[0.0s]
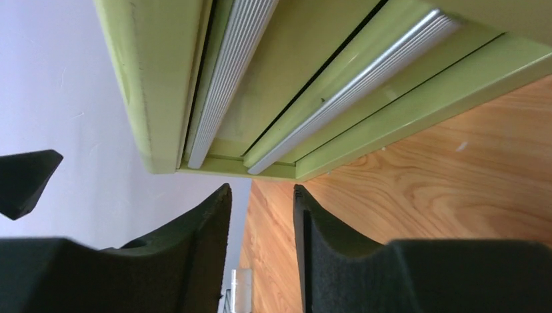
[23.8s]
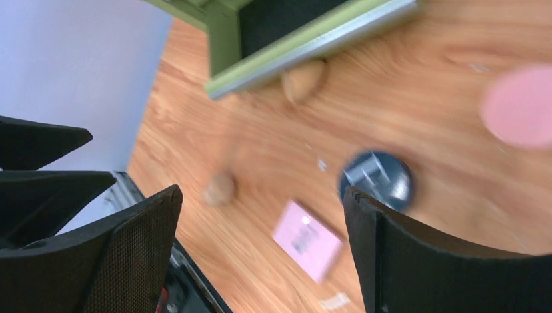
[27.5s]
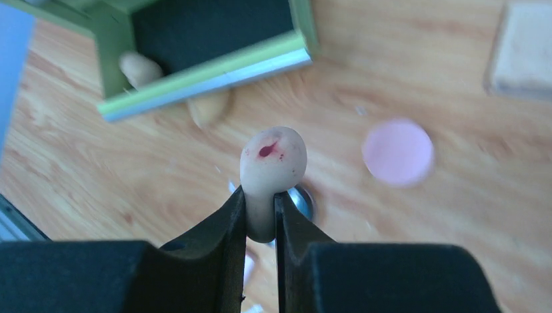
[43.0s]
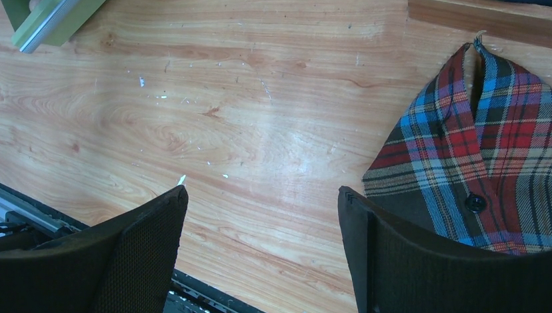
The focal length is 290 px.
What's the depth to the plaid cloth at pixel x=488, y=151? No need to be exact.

20 cm

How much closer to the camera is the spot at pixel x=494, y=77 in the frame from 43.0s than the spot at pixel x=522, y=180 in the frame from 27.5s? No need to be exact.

3 cm

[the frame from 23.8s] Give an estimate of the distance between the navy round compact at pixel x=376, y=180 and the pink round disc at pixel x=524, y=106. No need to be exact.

11 cm

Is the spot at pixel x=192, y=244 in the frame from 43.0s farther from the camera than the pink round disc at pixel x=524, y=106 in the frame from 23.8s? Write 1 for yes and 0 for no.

1

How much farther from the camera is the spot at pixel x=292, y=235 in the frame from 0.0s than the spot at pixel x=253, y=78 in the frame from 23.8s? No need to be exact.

5 cm

